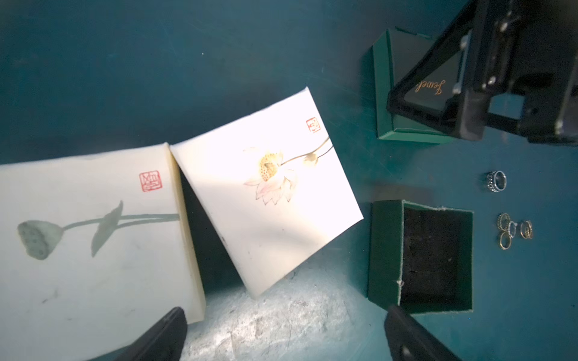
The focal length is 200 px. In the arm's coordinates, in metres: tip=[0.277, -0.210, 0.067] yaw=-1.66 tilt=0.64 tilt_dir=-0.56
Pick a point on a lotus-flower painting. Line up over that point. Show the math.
Lotus-flower painting: at (265, 193)
Where the gripper would land: (274, 290)
Gap right in the picture ≈ -0.005 m
Gap up in the picture ≈ 0.052 m
Picture right, in the arm's axes = (cos(yaw), sin(yaw)) = (cos(-1.66), sin(-1.66)) = (-0.089, -0.996)
Picture up, in the arm's axes = (-sin(yaw), cos(yaw)) = (0.996, -0.089)
Move = gap right × picture right + gap up × picture up = -0.005 × (-0.089, -0.996) + 0.052 × (0.996, -0.089) = (0.052, 0.000) m
Target = tip + move = (0.277, -0.210) + (0.052, 0.000) = (0.329, -0.210) m
Length of the move = √(0.052² + 0.000²) = 0.052 m
Already lined up (within 0.02 m)? 0.052 ≥ 0.02, so no
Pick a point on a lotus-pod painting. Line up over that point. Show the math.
Lotus-pod painting: at (93, 234)
Where the gripper would land: (274, 290)
Gap right in the picture ≈ -0.085 m
Gap up in the picture ≈ 0.034 m
Picture right, in the arm's axes = (cos(yaw), sin(yaw)) = (cos(-1.66), sin(-1.66)) = (-0.089, -0.996)
Picture up, in the arm's axes = (-sin(yaw), cos(yaw)) = (0.996, -0.089)
Move = gap right × picture right + gap up × picture up = -0.085 × (-0.089, -0.996) + 0.034 × (0.996, -0.089) = (0.041, 0.082) m
Target = tip + move = (0.277, -0.210) + (0.041, 0.082) = (0.318, -0.128) m
Length of the move = √(0.041² + 0.082²) = 0.092 m
Already lined up (within 0.02 m)? 0.092 ≥ 0.02, so no
